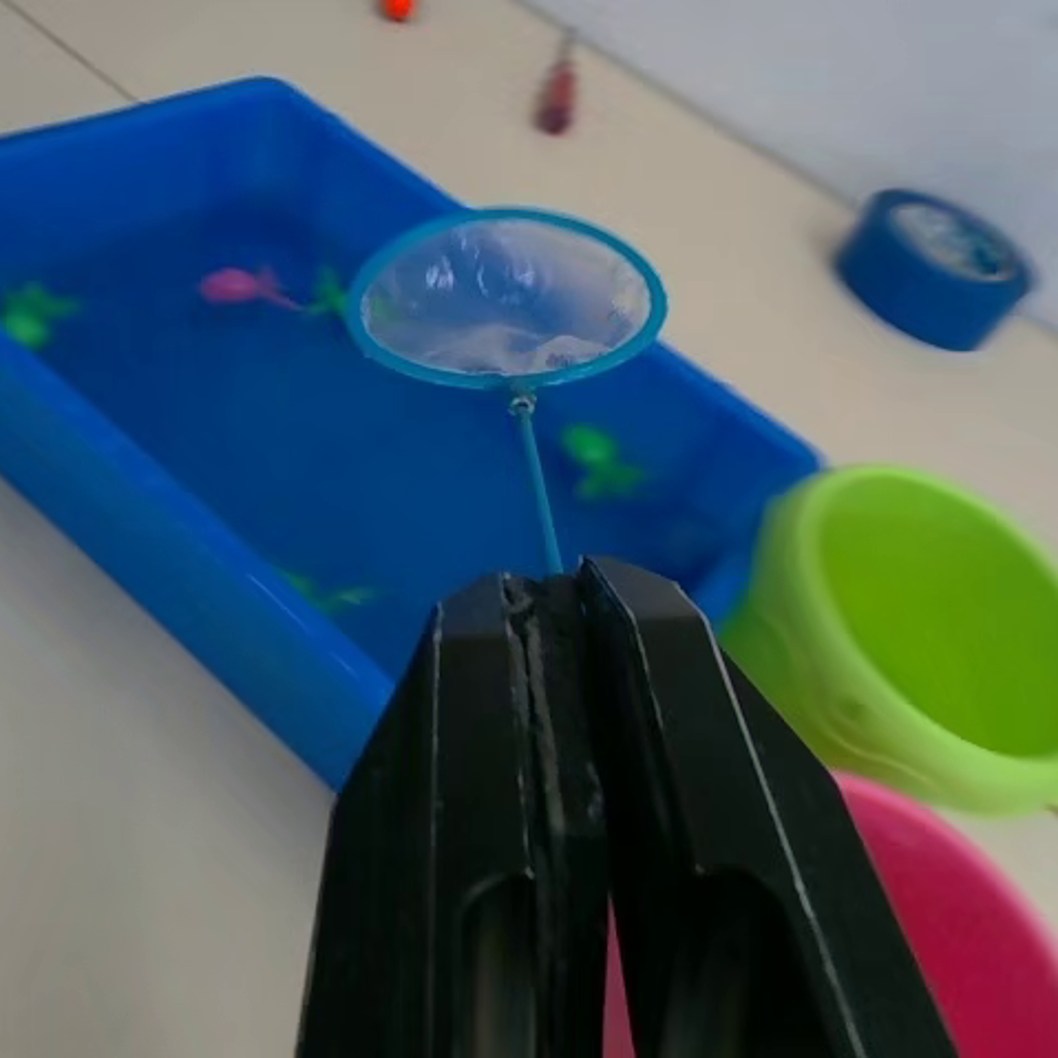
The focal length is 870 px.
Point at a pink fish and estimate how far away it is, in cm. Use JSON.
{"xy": [224, 286], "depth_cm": 37.2}
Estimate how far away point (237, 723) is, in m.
0.280
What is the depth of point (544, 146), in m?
0.594
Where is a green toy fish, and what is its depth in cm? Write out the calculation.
Location: (593, 449)
Opposite edges: (594, 428), (614, 496)
Apparent size = sqrt((614 - 594)^2 + (496 - 428)^2) = 71 px
True size ≈ 3.1 cm
Depth = focal length * true size / apparent size = 870 * 3.1 / 71 = 38.0 cm
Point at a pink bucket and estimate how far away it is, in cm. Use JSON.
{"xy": [984, 913], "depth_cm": 21.3}
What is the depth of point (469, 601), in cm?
7.9
